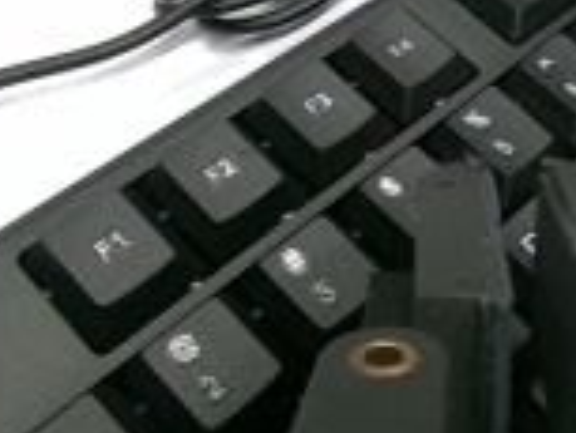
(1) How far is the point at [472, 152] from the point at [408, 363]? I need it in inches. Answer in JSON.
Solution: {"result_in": 2.6}
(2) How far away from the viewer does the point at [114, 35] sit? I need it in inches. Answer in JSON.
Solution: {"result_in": 6.6}
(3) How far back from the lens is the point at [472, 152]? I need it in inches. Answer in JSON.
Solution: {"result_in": 5.0}
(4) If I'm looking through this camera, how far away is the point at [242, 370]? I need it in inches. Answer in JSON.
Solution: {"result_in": 4.3}
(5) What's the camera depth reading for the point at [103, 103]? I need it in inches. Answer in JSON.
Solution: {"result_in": 6.2}
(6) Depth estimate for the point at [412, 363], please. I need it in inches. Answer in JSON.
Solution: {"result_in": 2.7}
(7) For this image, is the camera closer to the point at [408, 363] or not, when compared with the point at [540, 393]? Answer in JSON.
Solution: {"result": true}
